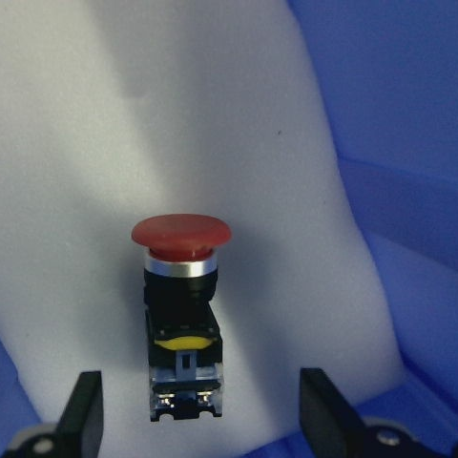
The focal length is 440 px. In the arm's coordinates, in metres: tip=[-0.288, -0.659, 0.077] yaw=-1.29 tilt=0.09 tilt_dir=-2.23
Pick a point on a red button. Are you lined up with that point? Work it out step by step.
Red button: at (181, 286)
Going straight down, the gripper lands at: (195, 371)
Gap right in the picture ≈ -0.005 m
Gap up in the picture ≈ 0.034 m
Picture right, in the arm's axes = (cos(yaw), sin(yaw)) = (cos(-1.29), sin(-1.29)) = (0.277, -0.961)
Picture up, in the arm's axes = (-sin(yaw), cos(yaw)) = (0.961, 0.277)
Move = gap right × picture right + gap up × picture up = -0.005 × (0.277, -0.961) + 0.034 × (0.961, 0.277) = (0.031, 0.014) m
Target = tip + move = (-0.288, -0.659) + (0.031, 0.014) = (-0.257, -0.645) m
Distance to move = √(0.031² + 0.014²) = 0.034 m
Lined up (within 0.02 m)? 0.034 ≥ 0.02, so no
